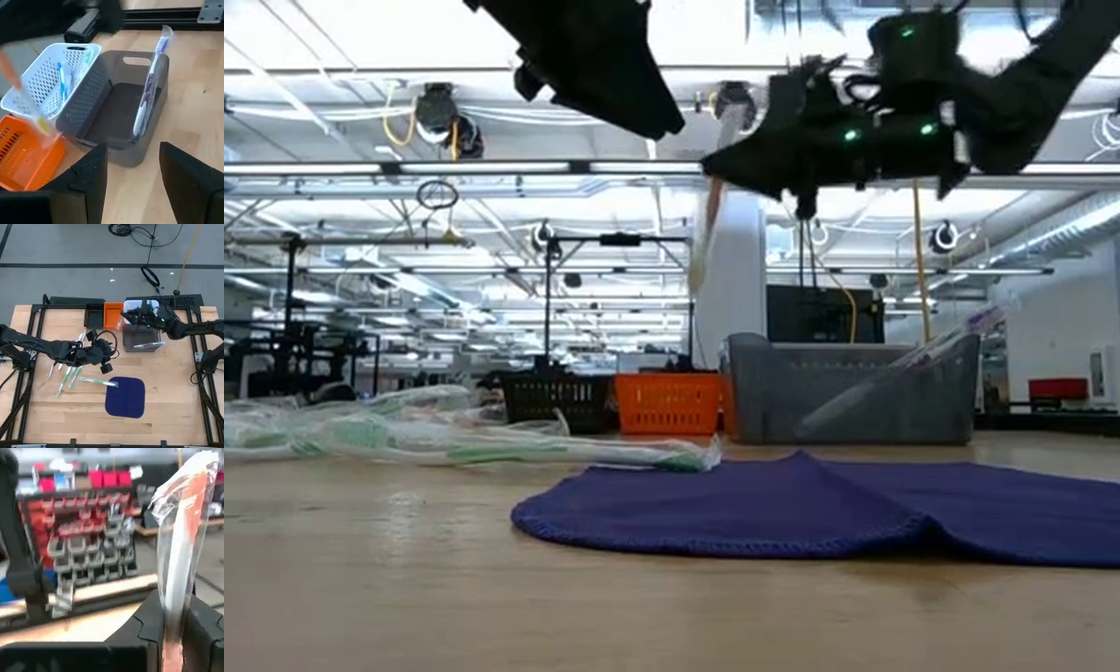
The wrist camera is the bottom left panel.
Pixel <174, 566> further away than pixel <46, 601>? no
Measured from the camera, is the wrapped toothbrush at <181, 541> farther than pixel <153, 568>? no
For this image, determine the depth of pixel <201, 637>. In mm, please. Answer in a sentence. Its depth is about 62 mm.
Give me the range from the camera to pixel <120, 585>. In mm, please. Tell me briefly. Maybe 714 mm.
